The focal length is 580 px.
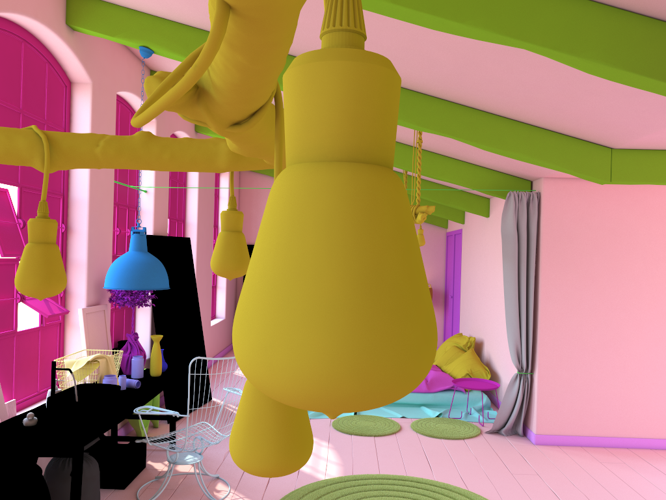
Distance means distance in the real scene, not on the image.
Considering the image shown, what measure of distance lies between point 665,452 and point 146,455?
17.6 ft

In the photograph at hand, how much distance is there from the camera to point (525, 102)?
165 inches

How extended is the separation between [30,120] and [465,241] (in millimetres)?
7529

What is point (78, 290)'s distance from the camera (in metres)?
5.27

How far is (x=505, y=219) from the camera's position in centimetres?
647

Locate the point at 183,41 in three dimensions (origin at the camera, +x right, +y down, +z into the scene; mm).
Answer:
(-1226, -1759, 4716)

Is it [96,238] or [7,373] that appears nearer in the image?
[7,373]

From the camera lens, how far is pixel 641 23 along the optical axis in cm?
263

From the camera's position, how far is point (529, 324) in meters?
6.38

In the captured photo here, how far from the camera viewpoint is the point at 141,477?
511 centimetres

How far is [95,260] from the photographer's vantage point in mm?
5421

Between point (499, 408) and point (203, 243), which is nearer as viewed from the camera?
point (499, 408)

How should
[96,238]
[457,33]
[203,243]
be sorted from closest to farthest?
[457,33], [96,238], [203,243]

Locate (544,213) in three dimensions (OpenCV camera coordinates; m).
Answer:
(2.32, -0.47, 6.33)

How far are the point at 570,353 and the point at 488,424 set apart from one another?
55.8 inches

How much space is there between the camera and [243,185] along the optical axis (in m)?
12.5

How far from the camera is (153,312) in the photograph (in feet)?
22.2

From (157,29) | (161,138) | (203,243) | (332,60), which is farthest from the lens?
(203,243)

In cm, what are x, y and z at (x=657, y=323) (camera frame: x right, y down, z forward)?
(354, 73, 630)

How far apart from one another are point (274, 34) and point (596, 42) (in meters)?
2.64

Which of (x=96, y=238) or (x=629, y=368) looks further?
(x=629, y=368)

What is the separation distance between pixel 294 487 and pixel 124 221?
3.59 metres

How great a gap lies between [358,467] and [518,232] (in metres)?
3.07
